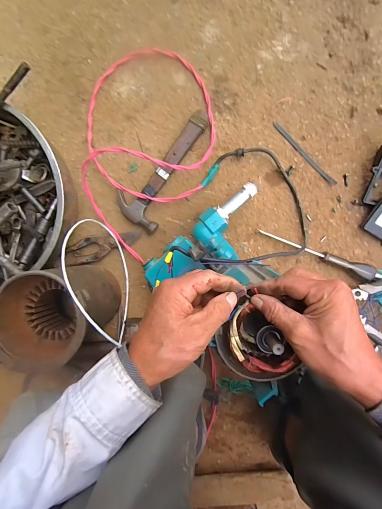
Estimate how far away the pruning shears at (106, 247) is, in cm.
54.3
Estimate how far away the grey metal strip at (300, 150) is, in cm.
52.8
